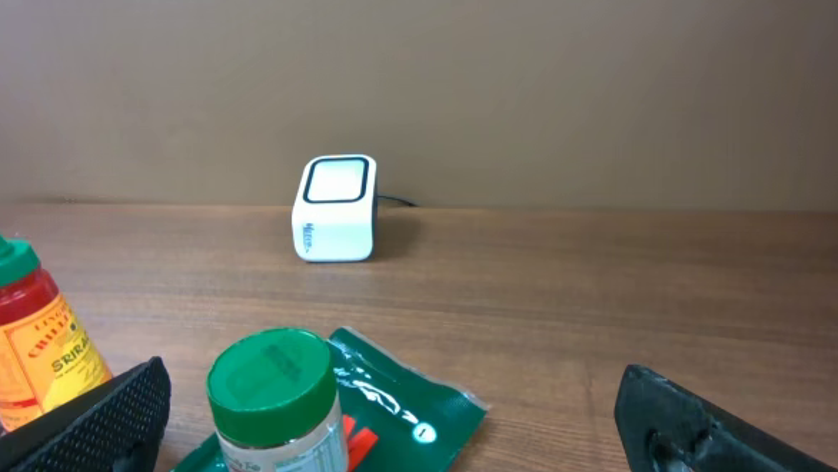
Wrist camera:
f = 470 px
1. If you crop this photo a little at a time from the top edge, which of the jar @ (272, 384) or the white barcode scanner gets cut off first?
the white barcode scanner
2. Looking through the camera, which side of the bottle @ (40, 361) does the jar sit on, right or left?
right
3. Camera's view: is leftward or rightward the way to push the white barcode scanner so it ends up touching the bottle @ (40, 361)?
leftward
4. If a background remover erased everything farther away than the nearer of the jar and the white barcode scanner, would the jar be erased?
no
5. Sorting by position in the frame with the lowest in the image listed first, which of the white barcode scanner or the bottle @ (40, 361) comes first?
the bottle
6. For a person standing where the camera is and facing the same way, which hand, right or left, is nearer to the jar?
left
